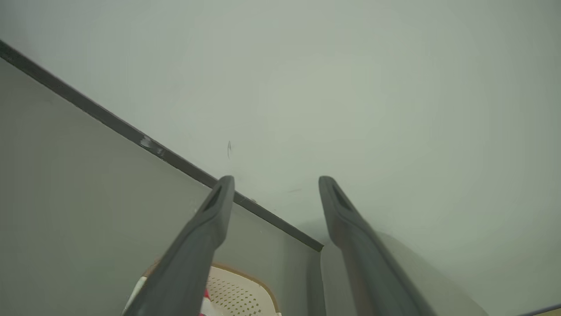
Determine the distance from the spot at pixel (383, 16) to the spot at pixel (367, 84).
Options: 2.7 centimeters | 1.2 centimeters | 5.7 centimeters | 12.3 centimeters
12.3 centimeters
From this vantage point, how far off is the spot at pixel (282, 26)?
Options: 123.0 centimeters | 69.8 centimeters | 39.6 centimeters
39.6 centimeters
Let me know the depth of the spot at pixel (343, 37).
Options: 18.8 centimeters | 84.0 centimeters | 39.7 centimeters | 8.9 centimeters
39.7 centimeters
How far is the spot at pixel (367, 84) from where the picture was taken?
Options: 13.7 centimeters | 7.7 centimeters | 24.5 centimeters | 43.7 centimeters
43.7 centimeters
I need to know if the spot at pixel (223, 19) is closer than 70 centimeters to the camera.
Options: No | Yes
Yes
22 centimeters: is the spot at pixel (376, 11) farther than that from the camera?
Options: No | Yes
Yes
